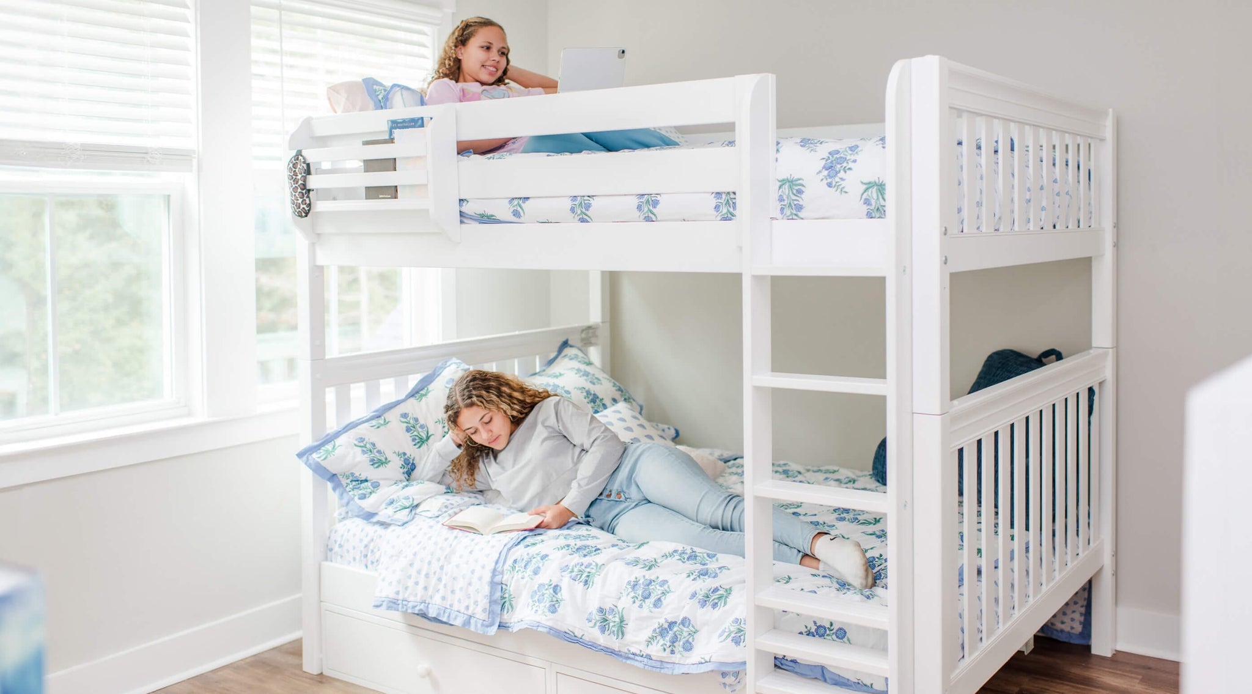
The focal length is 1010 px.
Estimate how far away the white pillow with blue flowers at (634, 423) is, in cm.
327.1
